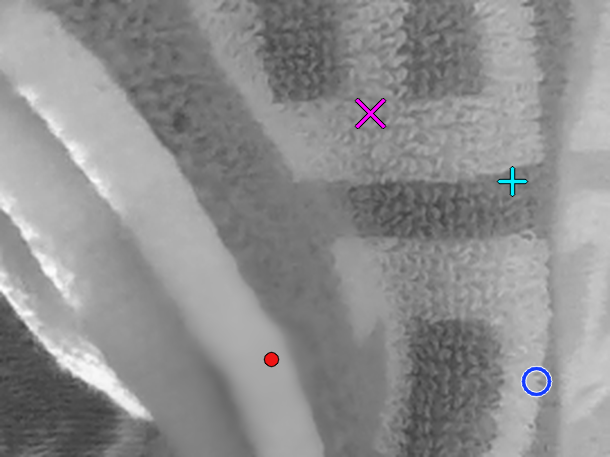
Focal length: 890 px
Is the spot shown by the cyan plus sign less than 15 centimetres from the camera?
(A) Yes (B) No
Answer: A
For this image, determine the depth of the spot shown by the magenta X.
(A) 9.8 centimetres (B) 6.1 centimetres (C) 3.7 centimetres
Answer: A
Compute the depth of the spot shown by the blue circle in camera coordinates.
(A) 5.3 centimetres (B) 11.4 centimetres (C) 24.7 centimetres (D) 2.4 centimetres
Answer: B
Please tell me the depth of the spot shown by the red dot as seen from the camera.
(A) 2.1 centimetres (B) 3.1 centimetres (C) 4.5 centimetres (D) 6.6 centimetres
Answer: D
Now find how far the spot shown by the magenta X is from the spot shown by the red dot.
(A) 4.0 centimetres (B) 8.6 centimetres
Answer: A
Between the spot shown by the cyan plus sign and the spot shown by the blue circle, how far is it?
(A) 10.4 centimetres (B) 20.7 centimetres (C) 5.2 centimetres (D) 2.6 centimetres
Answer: D
